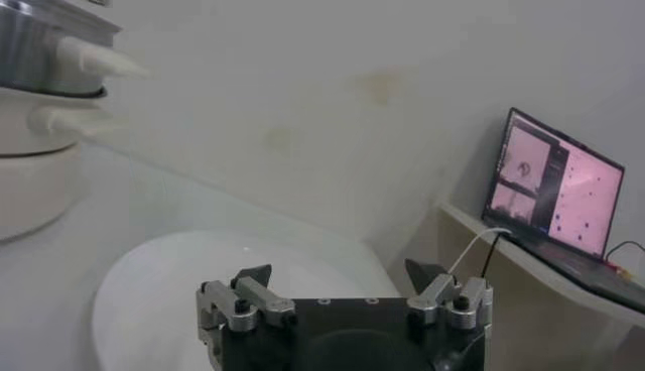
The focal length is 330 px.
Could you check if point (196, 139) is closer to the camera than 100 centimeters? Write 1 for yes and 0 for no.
1
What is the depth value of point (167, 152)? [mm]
643 millimeters
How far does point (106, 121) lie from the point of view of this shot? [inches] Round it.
13 inches
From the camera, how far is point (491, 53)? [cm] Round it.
71 centimeters
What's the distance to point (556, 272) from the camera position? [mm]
485 millimeters
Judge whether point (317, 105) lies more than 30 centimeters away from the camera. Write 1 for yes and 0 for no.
1
